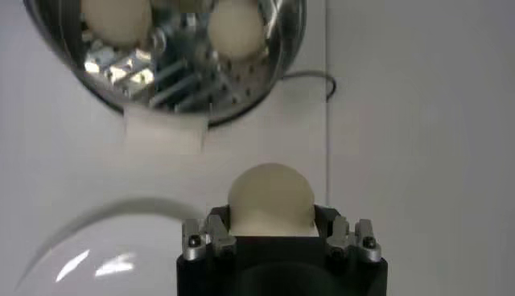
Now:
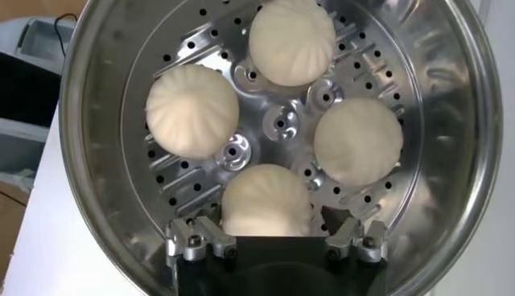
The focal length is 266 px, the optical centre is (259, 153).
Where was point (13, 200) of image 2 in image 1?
out of view
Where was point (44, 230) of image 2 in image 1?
out of view
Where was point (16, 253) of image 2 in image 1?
out of view
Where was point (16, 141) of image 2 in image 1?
out of view
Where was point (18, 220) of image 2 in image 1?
out of view
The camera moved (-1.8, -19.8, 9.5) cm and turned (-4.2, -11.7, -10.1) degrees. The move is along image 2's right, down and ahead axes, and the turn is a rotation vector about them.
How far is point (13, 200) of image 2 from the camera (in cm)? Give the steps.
Match in image 1: out of view, so can't triangulate
Depth ≈ 102.5 cm
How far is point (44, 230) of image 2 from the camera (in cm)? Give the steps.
Match in image 1: out of view, so can't triangulate
Depth ≈ 36.3 cm
